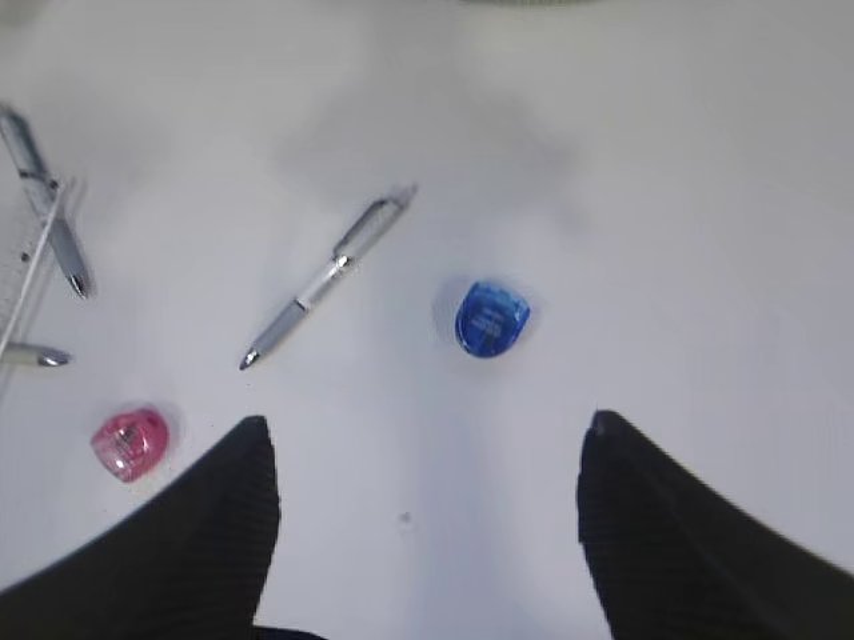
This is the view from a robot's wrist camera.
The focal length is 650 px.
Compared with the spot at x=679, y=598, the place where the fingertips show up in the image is higher.
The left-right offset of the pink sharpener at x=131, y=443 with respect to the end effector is 16.9cm to the left.
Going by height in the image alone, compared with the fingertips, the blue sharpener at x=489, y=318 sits higher.
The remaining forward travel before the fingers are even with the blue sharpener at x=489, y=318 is 21.9cm.
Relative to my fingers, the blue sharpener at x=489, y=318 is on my right.
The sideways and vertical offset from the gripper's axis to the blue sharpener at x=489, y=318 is 4.0cm to the right and 8.6cm down.
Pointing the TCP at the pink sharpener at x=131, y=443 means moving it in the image down.
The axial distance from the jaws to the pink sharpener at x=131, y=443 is 22.5cm.
